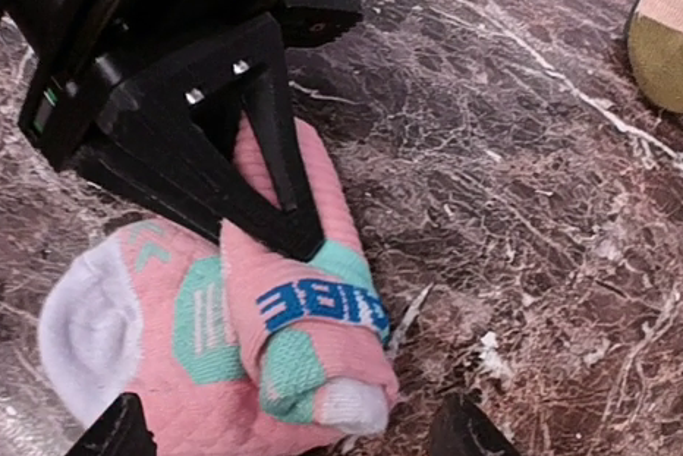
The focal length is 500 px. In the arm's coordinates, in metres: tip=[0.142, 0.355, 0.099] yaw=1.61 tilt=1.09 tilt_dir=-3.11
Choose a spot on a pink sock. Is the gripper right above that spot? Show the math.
Pink sock: pixel (308, 320)
Where the gripper would land: (291, 439)
Error right in the image ≈ 0.005 m
Error up in the image ≈ 0.031 m
Image right, in the arm's axes = (cos(yaw), sin(yaw)) = (cos(1.61), sin(1.61)) = (-0.039, 0.999)
Image up, in the arm's axes = (-sin(yaw), cos(yaw)) = (-0.999, -0.039)
Move = error right × image right + error up × image up = 0.005 × (-0.039, 0.999) + 0.031 × (-0.999, -0.039) = (-0.031, 0.004) m
New position = tip + move = (0.142, 0.355) + (-0.031, 0.004) = (0.111, 0.359) m
Length of the move = √((-0.031)² + 0.004²) = 0.031 m
Lined up (within 0.02 m)? 0.031 ≥ 0.02, so no
